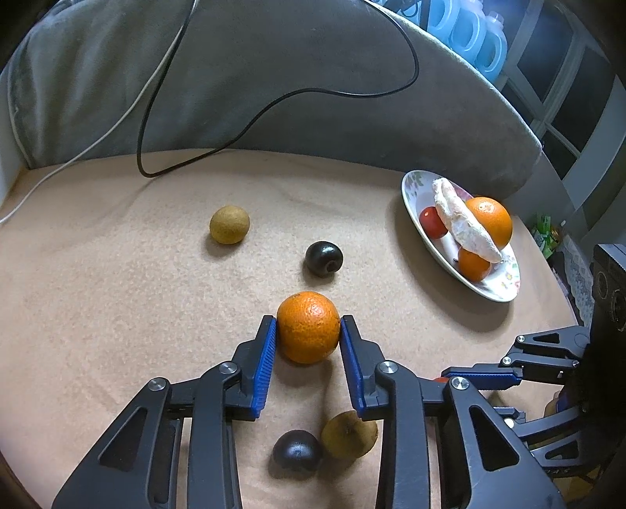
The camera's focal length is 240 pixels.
### Splitting the picture with one vertical line so the orange at column 308, row 328 and the tomato at column 432, row 222 land on different sides, which side gets the orange at column 308, row 328: left or right?
Left

### Suppose wrapping paper unrolled sideways across the frame reached the tomato at column 432, row 222 first and the dark plum at column 324, row 259 second. Which edge, left or right, did it start at?
Right

### In a re-render with exponential distance fog, which would show stronger contrast, the brownish fruit at column 348, row 435 or the yellow-brown fruit at column 230, row 224?
The brownish fruit

